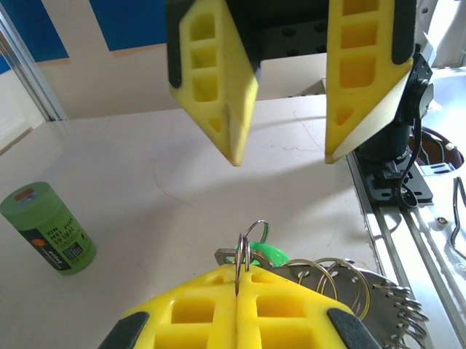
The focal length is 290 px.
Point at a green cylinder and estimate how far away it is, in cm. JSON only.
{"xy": [34, 210], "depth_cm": 28.3}
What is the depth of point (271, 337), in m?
0.058
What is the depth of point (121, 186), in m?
0.461
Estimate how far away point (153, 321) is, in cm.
6.1
